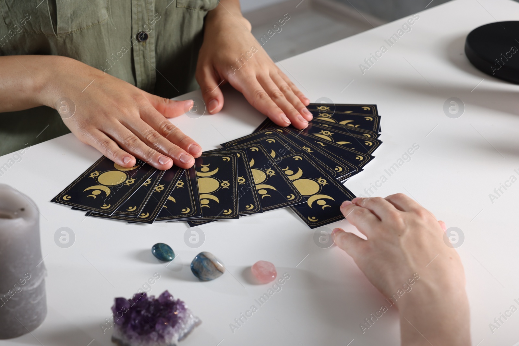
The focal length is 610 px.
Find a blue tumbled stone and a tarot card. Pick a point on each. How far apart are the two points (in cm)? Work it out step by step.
Blue tumbled stone: at (206, 267), depth ≈ 44.8 cm
Tarot card: at (286, 148), depth ≈ 57.2 cm
Gap in the image plane ≈ 11.3 cm
Depth gap = 57.2 - 44.8 = 12.4 cm
Total distance = √(gap in the image plane² + depth gap²) = √(11.3² + 12.4²) = 16.8 cm
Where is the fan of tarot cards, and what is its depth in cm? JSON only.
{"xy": [240, 176], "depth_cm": 53.6}
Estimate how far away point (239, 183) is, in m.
0.53
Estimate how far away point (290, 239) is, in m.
0.48
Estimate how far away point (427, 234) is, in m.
0.47
